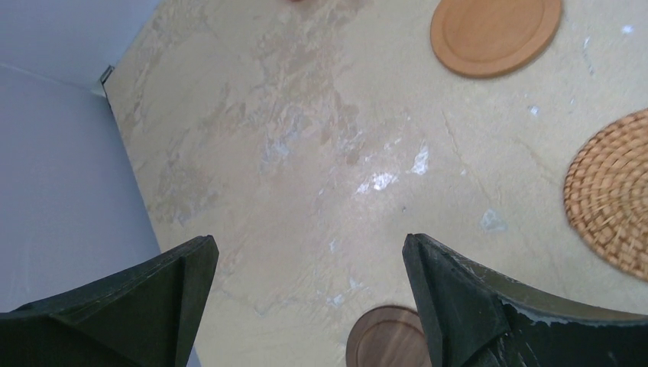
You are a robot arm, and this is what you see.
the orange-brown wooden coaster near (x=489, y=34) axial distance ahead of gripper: 17.3 cm
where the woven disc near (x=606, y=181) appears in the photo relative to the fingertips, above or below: Above
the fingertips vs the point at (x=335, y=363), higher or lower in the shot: Higher
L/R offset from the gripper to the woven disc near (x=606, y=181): Right: 18.5 cm
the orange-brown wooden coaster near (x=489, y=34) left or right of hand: Right
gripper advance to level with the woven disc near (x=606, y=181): 6.0 cm
